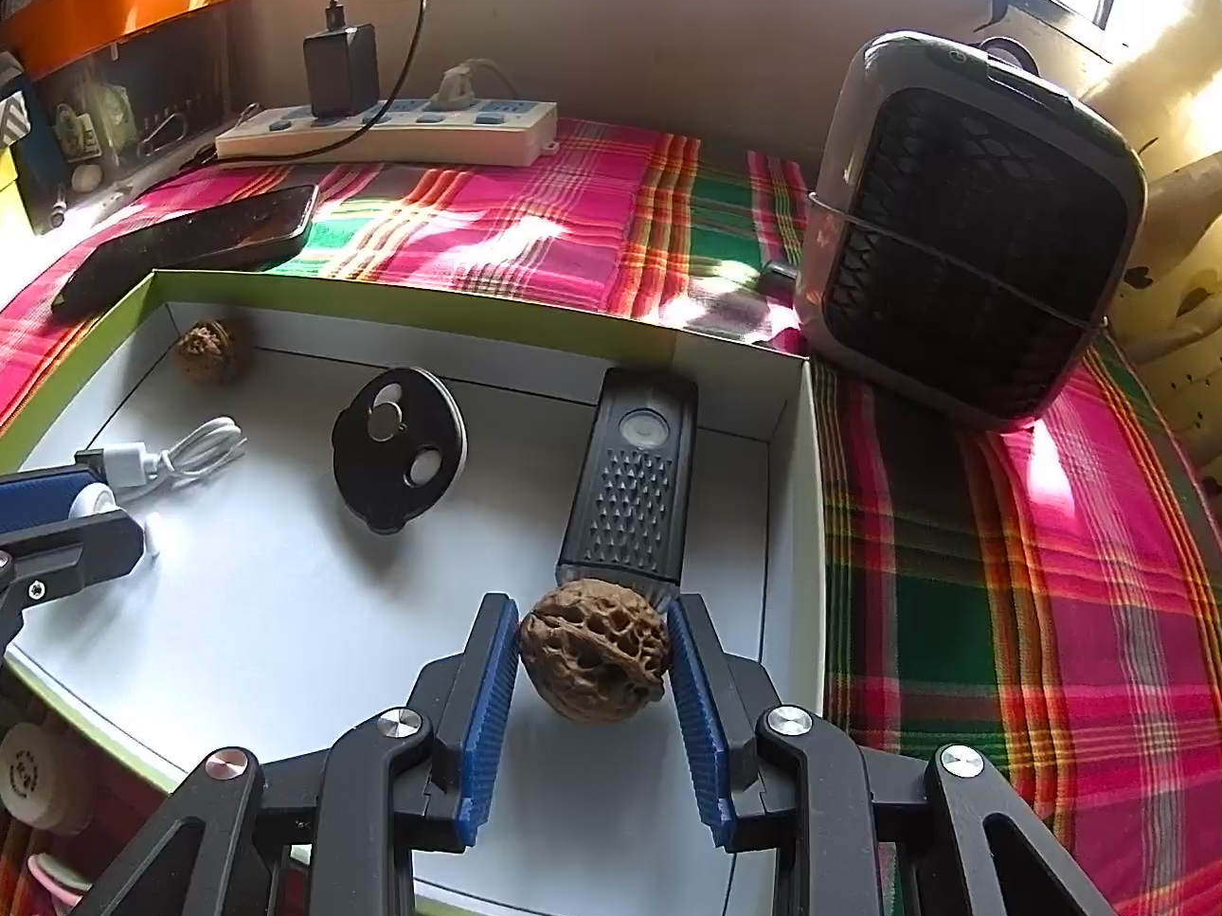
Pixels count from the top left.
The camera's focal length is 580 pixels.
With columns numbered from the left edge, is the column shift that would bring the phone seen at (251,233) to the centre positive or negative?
positive
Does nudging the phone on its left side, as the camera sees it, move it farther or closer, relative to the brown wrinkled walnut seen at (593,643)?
closer
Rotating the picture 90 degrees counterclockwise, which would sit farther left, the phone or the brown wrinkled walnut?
the phone
